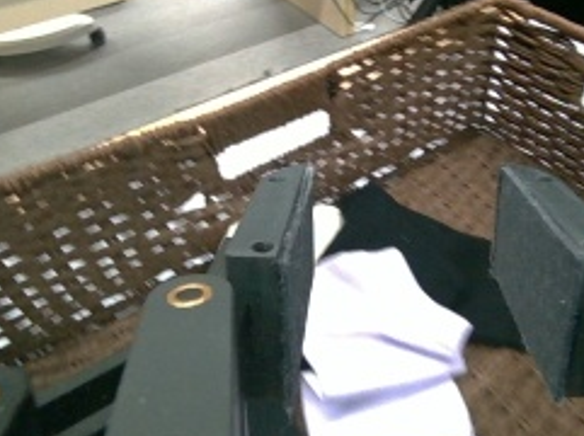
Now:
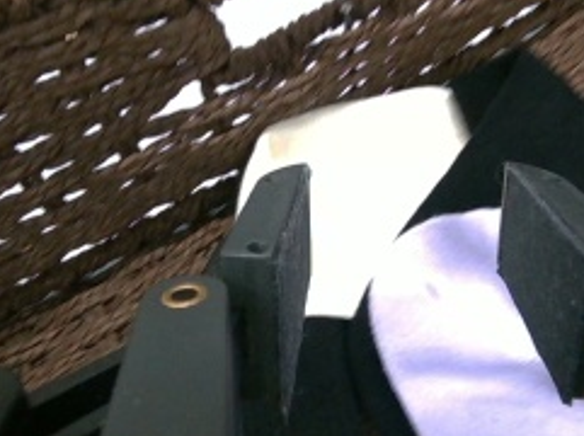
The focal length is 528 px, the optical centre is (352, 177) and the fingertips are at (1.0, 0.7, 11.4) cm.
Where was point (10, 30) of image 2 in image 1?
[131, 161]
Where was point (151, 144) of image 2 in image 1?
[174, 226]
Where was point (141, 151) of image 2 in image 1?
[170, 230]
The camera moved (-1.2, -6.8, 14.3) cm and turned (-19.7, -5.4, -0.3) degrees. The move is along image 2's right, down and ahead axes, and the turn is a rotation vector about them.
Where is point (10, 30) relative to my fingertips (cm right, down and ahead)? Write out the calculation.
Match in image 1: (131, 161)
Lens distortion: small
Without the rotation = (131, 161) rotated by (19.7, 5.4, 0.3) degrees = (175, -27)
Disparity in x = 175 − 10 = 165 px
Pixels from centre = 175 − 352 = -177 px
Depth = (focal length × move right − pixels from centre × move ahead) ÷ disparity = (528 × (-1.2) − (-177) × 14.3) ÷ 165 = (-633.6 − (-2531.1)) ÷ 165 = 1897.5 ÷ 165 = 11.5 cm
Right of the camera = (x − centre x) × depth ÷ focal length = (10 − 352) × 11.5 ÷ 528 = -7.4 cm
Down from the camera = (y − centre y) × depth ÷ focal length = (30 − 177) × 11.5 ÷ 528 = -3.2 cm
Offset = (right, down, depth) − fingertips = (-7.4, -3.2, 11.5) − (1.0, 0.7, 11.4) = (-8.4, -3.9, 0.1) cm
Between the fingers? no
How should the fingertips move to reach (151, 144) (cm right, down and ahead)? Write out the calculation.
Match in image 1: (174, 226)
Lens distortion: small
Without the rotation = (174, 226) rotated by (19.7, 5.4, 0.3) degrees = (224, 42)
Disparity in y = 42 − 144 = -102 px
Pixels from centre = 42 − 177 = -135 px
Depth = (focal length × move down − pixels from centre × move ahead) ÷ disparity = (528 × (-6.8) − (-135) × 14.3) ÷ (-102) = (-3590.4 − (-1930.5)) ÷ (-102) = -1659.9 ÷ (-102) = 16.3 cm
Right of the camera = (x − centre x) × depth ÷ focal length = (151 − 352) × 16.3 ÷ 528 = -6.2 cm
Down from the camera = (y − centre y) × depth ÷ focal length = (144 − 177) × 16.3 ÷ 528 = -1.0 cm
Offset = (right, down, depth) − fingertips = (-6.2, -1.0, 16.3) − (1.0, 0.7, 11.4) = (-7.2, -1.7, 4.9) cm
Between the fingers? no
